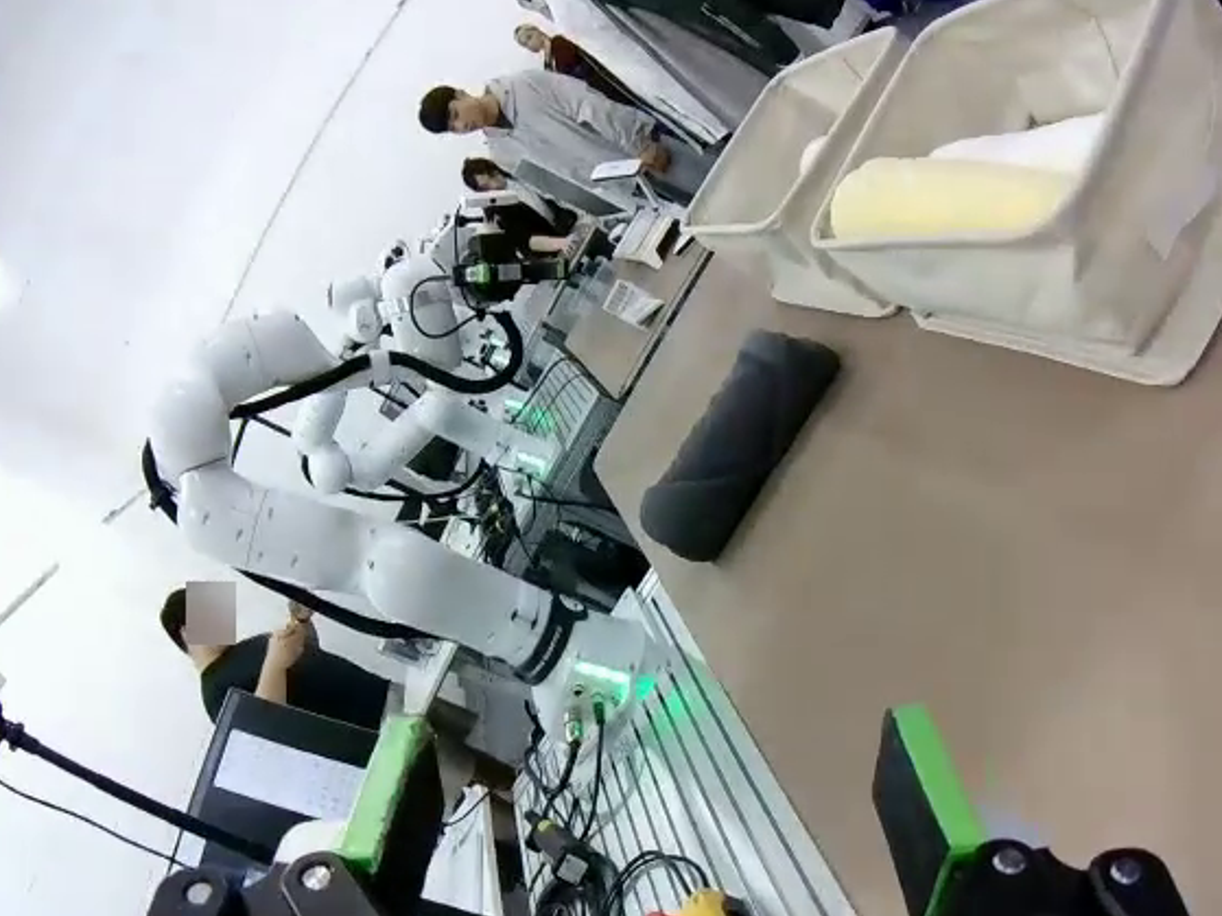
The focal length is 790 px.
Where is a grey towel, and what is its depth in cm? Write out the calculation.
Position in the image: (737, 442)
Edge pixels: (667, 547), (804, 339)
Span in the image = sqrt((804 - 667)**2 + (547 - 339)**2) = 249 px
Real span ~ 21.3 cm
Distance = focal length * real span / span in the image = 790 * 21.3 / 249 = 67.6 cm
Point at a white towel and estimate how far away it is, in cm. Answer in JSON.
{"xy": [1032, 143], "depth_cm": 42.1}
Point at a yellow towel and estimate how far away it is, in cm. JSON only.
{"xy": [945, 197], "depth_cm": 40.2}
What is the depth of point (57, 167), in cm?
350.5
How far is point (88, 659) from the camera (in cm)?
300.9
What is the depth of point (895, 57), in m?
0.536
